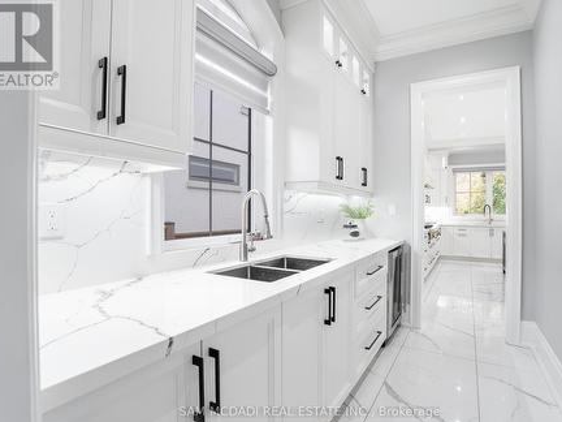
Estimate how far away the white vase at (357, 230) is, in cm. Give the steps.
Edge pixels: (357, 219), (357, 241)
Physical span ≈ 22.9 cm
Span in the image = 241 − 219 = 22 px
Focal length ≈ 310 px
Distance from the camera = focal length × physical span ÷ span in the image = 310 × 22.9 ÷ 22 = 322.7 cm
